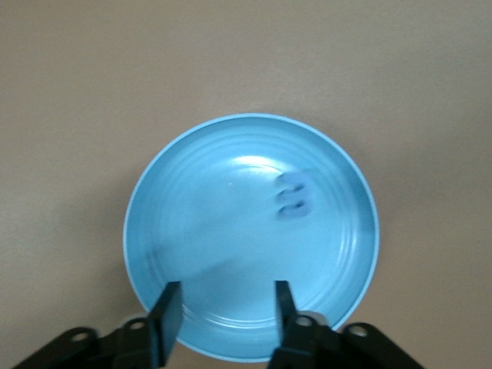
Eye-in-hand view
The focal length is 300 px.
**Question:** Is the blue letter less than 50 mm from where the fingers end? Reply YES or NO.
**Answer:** NO

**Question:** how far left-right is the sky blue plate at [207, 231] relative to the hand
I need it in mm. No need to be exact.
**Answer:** 21 left

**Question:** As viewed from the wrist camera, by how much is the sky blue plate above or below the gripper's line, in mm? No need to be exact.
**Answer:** 13 up

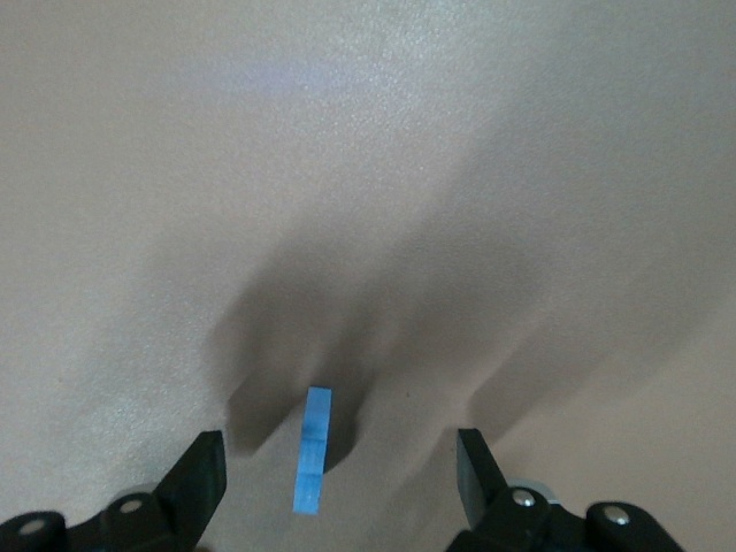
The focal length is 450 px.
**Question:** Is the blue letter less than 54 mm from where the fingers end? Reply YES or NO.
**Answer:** YES

